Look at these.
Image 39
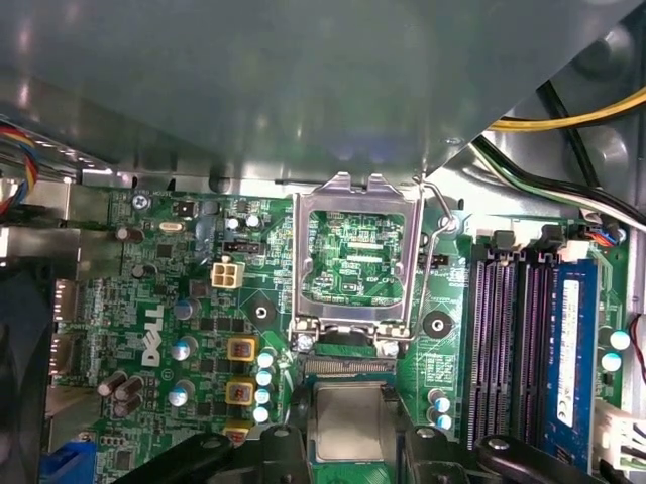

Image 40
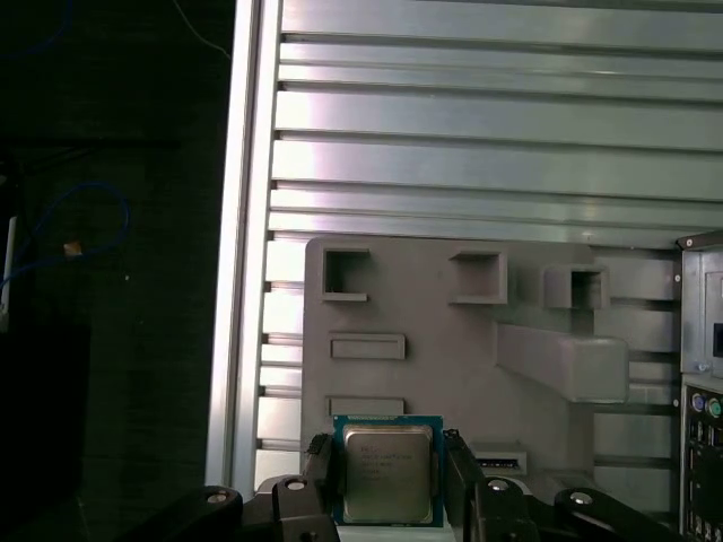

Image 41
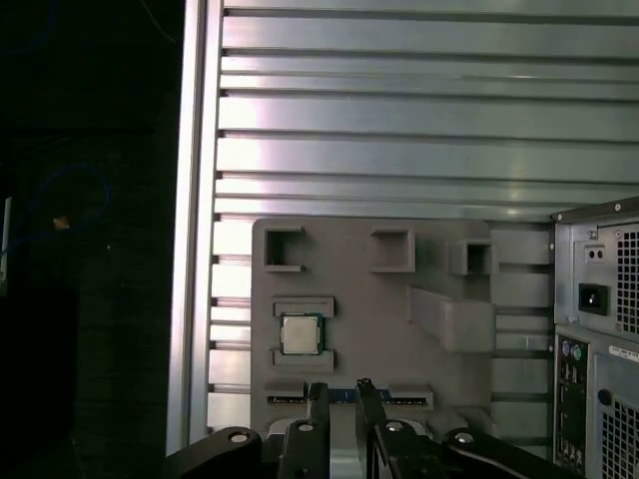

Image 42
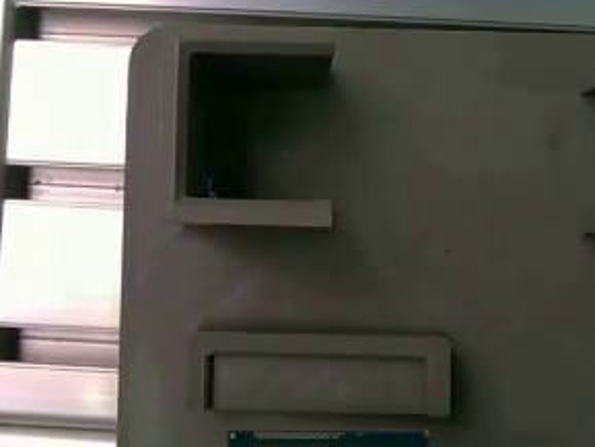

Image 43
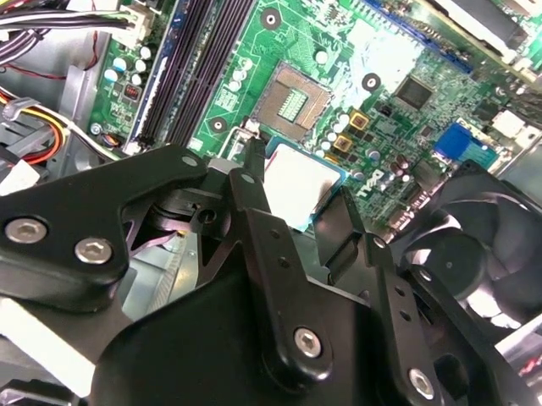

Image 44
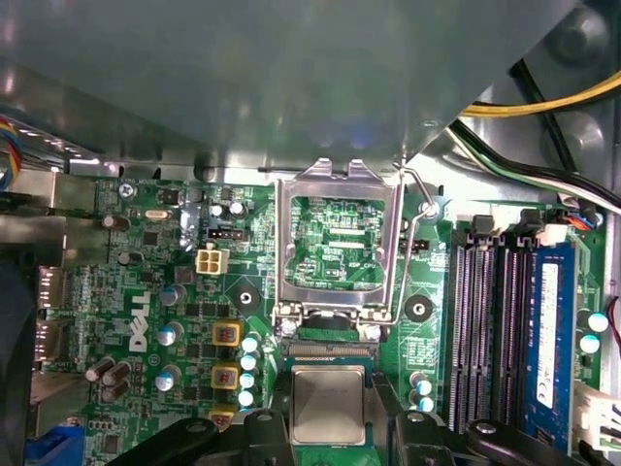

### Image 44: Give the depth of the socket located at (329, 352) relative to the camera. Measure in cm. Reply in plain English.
That's 16.2 cm.

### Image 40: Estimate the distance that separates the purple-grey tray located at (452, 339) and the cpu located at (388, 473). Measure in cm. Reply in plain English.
20.1 cm or so.

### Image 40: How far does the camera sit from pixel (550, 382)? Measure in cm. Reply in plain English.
The camera is 21.4 cm from pixel (550, 382).

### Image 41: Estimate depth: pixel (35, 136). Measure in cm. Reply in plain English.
Roughly 126.5 cm.

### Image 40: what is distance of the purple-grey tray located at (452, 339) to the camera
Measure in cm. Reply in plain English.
33.3 cm, roughly.

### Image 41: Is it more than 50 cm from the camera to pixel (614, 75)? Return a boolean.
False

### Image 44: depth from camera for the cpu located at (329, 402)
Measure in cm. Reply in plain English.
It's 15.9 cm away.

